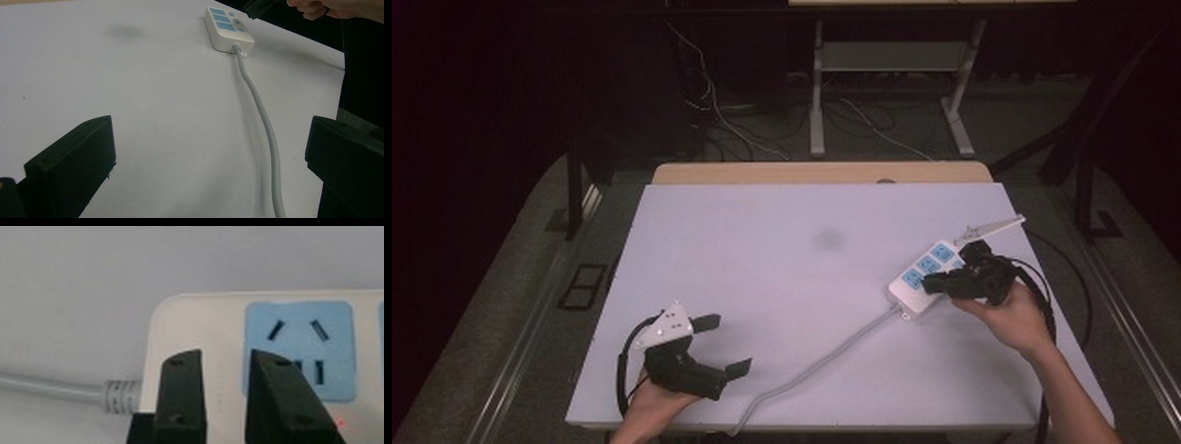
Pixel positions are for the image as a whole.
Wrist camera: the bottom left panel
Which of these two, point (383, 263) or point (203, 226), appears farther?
point (203, 226)

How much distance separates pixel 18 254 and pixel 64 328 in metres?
0.051

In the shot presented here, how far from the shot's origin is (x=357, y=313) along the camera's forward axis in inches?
5.71

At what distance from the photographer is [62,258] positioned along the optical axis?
8.37 inches

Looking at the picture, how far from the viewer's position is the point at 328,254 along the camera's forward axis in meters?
0.187

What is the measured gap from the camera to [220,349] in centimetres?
14.8

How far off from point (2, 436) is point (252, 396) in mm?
123

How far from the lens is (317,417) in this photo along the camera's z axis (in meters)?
0.076

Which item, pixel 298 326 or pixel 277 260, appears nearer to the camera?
pixel 298 326

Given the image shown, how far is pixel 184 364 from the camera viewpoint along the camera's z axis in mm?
101

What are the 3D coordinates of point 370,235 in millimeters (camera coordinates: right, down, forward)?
(71, -40, 187)

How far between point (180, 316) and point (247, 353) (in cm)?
2.7

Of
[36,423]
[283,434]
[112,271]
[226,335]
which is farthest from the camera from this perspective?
[112,271]

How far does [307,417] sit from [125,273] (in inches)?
5.53

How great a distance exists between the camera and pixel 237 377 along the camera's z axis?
0.469ft

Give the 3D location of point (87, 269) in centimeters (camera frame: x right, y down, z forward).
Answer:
(-4.7, -2.9, 20.7)

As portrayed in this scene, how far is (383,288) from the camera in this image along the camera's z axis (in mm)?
177
